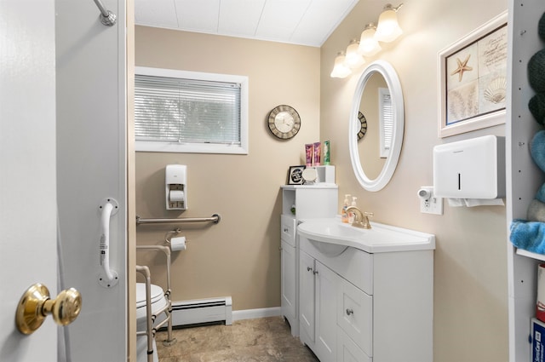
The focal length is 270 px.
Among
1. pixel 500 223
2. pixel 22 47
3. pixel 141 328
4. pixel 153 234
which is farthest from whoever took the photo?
pixel 153 234

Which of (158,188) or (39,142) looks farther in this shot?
(158,188)

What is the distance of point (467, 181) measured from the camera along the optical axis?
1041 mm

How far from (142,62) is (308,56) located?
5.01ft

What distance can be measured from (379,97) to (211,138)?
1.47m

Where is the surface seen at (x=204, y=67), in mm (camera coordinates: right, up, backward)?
(-613, 1025, -2438)

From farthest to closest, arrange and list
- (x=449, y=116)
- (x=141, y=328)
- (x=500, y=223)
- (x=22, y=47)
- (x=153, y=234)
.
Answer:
(x=153, y=234) → (x=141, y=328) → (x=449, y=116) → (x=500, y=223) → (x=22, y=47)

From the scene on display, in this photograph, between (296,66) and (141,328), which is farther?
(296,66)

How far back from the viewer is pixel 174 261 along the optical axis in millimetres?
2363

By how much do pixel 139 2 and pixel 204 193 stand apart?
1567 mm

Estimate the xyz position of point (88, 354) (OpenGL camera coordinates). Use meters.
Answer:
(-0.65, -0.61, -0.95)

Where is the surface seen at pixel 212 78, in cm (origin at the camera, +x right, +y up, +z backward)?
(-55, 93, -245)

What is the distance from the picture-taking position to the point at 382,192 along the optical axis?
1698mm

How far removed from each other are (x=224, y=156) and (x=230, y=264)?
0.99m

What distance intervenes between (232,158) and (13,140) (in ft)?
7.01

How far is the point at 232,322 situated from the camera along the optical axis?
2.41m

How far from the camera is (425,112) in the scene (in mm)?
1374

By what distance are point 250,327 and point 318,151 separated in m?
1.66

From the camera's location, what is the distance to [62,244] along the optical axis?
93 centimetres

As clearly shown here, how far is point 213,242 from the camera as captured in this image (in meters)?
2.44

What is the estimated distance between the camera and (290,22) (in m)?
2.27

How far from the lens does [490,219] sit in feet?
3.43
